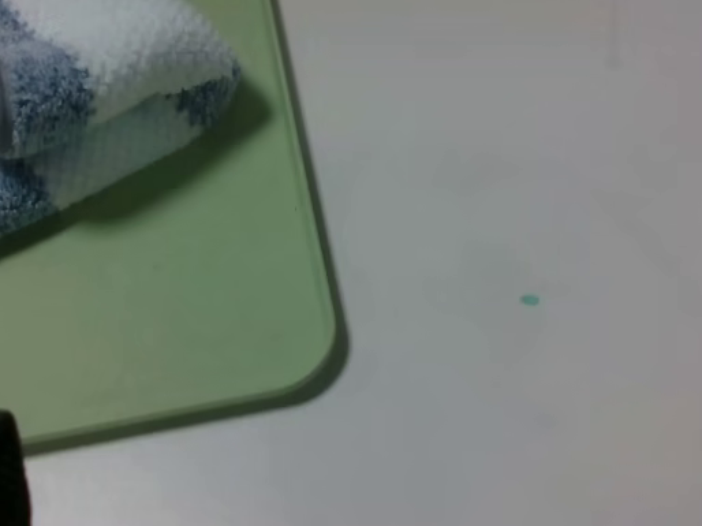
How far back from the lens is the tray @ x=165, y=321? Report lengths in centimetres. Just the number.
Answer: 39.7
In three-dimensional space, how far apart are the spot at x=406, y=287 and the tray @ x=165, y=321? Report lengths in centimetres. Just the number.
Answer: 11.8
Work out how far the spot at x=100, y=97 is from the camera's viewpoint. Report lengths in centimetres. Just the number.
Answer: 39.5
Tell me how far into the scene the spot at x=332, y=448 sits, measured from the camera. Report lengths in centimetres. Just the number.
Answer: 36.3
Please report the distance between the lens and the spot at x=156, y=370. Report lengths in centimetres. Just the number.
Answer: 38.3
